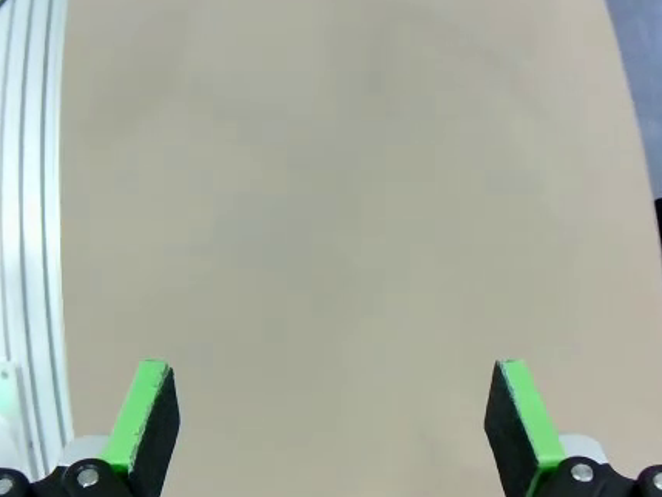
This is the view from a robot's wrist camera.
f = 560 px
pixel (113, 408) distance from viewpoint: 18 inches
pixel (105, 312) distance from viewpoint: 18 inches
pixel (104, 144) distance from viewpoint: 19 inches
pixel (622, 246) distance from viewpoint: 21 inches
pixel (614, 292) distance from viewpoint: 20 inches
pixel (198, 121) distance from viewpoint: 19 inches
